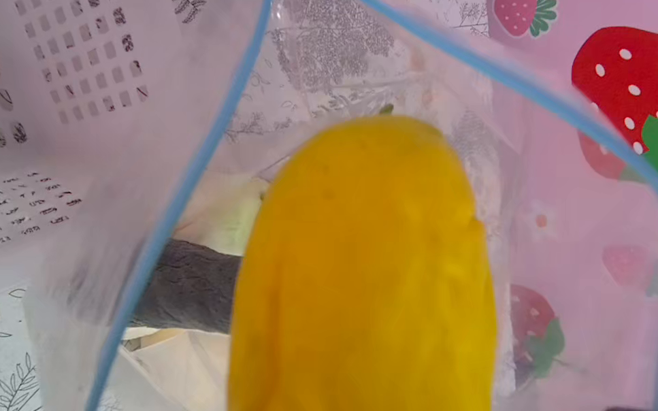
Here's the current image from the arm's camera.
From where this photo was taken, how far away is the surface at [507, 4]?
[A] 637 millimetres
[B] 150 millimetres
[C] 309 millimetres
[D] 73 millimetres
[A] 637 millimetres
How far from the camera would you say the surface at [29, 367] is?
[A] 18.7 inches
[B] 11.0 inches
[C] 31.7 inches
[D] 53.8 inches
[B] 11.0 inches
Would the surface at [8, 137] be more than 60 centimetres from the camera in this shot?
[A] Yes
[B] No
[B] No
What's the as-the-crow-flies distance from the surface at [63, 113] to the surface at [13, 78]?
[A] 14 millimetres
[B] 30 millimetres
[B] 30 millimetres
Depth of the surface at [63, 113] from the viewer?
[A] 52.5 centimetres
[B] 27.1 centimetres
[B] 27.1 centimetres
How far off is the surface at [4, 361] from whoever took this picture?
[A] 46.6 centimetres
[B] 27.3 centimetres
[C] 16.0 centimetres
[B] 27.3 centimetres
